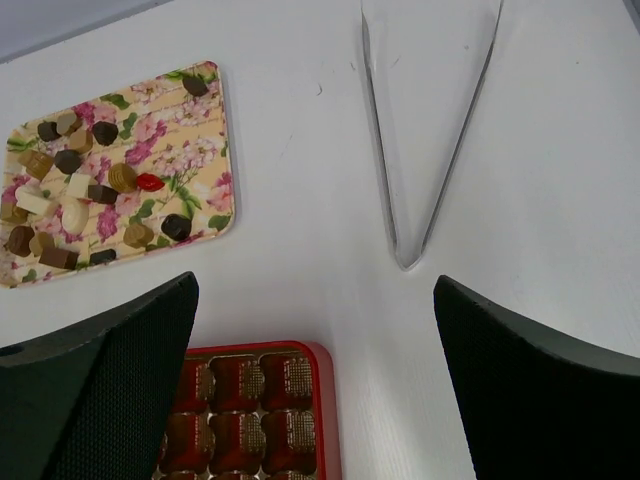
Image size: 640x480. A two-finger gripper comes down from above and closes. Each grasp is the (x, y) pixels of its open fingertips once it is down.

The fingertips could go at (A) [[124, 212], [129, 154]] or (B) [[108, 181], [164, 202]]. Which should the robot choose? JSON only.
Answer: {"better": "A", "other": "blocked"}

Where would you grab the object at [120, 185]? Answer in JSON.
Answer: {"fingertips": [[140, 200], [144, 160]]}

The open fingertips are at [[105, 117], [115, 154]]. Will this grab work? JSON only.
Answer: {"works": true}

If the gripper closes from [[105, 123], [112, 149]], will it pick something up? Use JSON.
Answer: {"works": true}

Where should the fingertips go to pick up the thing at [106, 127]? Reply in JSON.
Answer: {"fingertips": [[103, 115], [111, 160]]}

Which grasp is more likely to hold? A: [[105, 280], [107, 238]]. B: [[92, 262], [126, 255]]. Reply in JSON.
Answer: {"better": "A", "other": "too_narrow"}

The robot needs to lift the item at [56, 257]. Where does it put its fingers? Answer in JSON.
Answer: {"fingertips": [[107, 278], [111, 239]]}

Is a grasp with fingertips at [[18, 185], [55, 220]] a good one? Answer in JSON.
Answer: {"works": true}

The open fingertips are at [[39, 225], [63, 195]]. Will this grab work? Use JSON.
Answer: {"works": true}

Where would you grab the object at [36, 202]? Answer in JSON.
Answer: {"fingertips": [[25, 216], [49, 188]]}

